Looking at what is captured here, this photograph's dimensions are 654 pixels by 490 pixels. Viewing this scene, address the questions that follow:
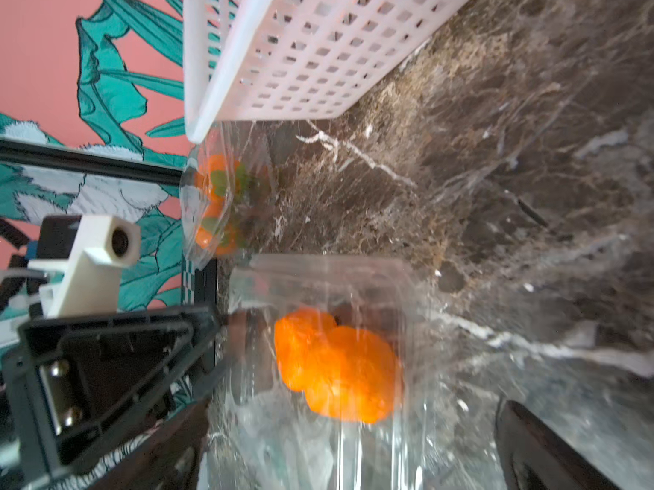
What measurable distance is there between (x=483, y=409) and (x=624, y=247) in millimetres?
89

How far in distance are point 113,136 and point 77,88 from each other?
111mm

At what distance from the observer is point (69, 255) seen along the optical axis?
0.20 m

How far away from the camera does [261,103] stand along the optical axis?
0.583ft

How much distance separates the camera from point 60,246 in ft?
0.66

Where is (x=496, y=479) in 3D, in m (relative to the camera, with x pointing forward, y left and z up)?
(0.127, -0.080, -0.103)

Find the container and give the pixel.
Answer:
(321,280)

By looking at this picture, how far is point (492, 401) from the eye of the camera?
5.13 inches

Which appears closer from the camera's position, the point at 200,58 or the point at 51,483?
the point at 51,483

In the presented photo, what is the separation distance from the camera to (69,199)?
0.61 metres

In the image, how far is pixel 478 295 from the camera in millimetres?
138

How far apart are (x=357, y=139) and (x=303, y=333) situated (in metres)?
0.14

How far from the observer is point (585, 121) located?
0.10 metres

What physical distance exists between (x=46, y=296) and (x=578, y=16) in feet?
1.05

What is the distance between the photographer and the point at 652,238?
0.291ft

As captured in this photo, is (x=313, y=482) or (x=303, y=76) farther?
(x=313, y=482)

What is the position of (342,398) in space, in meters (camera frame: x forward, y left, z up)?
(0.167, -0.010, -0.084)

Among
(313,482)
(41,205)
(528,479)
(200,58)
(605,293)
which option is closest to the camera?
(528,479)
